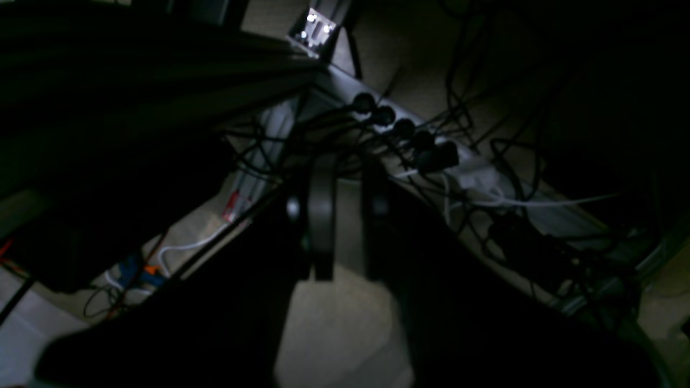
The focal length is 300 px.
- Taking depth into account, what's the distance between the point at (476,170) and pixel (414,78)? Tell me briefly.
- Approximately 20.2 centimetres.
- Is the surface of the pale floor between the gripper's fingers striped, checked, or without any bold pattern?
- Without any bold pattern
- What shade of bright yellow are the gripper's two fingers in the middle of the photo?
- They aren't yellow; they're black.
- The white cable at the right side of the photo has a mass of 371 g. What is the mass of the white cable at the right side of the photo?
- The white cable at the right has a mass of 371 g.
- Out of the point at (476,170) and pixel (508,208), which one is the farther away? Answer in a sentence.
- That's pixel (508,208).
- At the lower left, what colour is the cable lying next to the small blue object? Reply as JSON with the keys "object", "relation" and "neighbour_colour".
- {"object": "small blue object", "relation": "next to", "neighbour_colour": "white"}
